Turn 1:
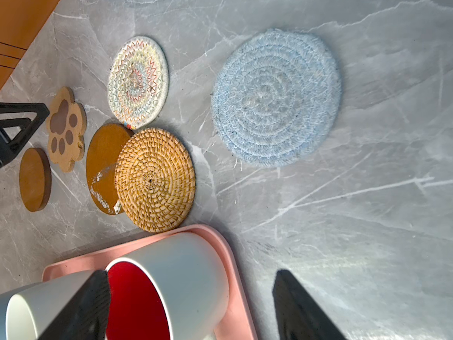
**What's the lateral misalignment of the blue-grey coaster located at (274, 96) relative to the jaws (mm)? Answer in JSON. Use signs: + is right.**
{"right_mm": 68}

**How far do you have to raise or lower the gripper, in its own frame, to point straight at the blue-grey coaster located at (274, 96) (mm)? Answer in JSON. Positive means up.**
{"up_mm": 21}

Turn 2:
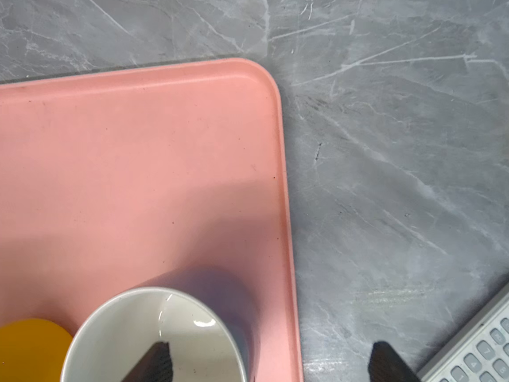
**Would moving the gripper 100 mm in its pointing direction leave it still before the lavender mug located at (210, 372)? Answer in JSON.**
{"result": false}

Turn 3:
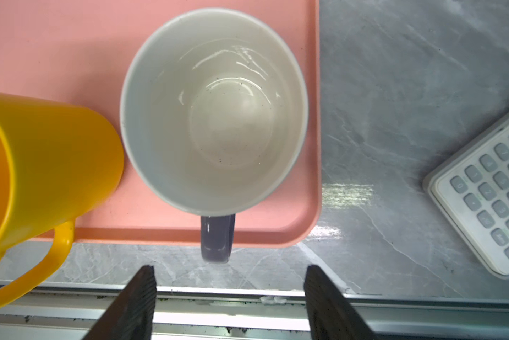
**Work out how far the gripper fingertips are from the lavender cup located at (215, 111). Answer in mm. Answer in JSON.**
{"result_mm": 124}

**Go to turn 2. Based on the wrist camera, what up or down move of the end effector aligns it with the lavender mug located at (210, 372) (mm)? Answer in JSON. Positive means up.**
{"up_mm": -112}

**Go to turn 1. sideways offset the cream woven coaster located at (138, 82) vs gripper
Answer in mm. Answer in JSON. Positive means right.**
{"right_mm": -65}

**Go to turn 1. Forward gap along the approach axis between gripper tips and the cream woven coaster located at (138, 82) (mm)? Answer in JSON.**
{"result_mm": 240}

